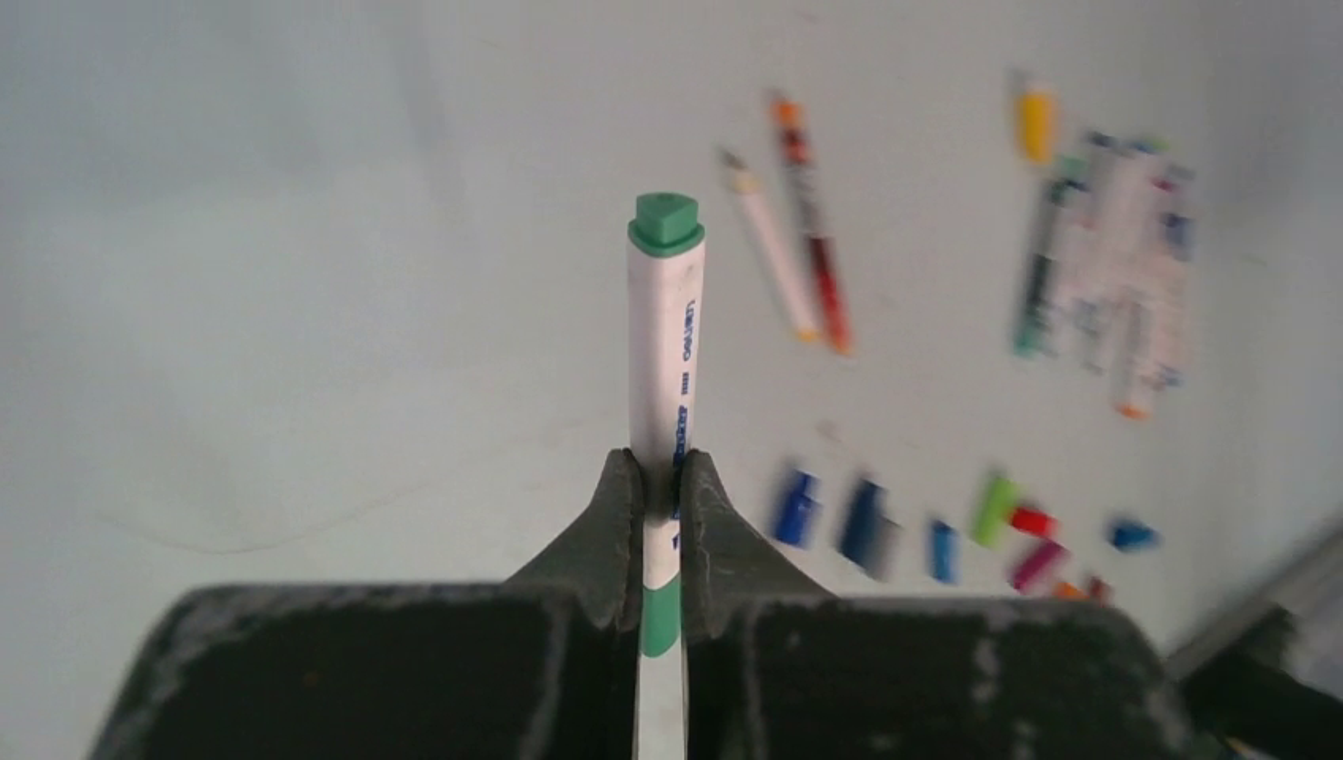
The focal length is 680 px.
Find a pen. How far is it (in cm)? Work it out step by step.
Pixel: (786, 110)
Opposite edges: (785, 98), (842, 353)
Apparent span = sqrt((842 - 785)**2 + (353 - 98)**2) = 261 px
Actual span ~ 11.7 cm
Distance from the camera = focal length * actual span / apparent span = 680 * 11.7 / 261 = 30.5 cm
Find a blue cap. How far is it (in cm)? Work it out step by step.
Pixel: (795, 510)
Opposite edges: (787, 544), (806, 473)
Apparent span = sqrt((806 - 787)**2 + (544 - 473)**2) = 73 px
Actual span ~ 3.3 cm
Distance from the camera = focal length * actual span / apparent span = 680 * 3.3 / 73 = 30.7 cm
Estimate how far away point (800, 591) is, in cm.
7.5
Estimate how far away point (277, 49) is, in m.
0.210
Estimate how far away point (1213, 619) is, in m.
0.537
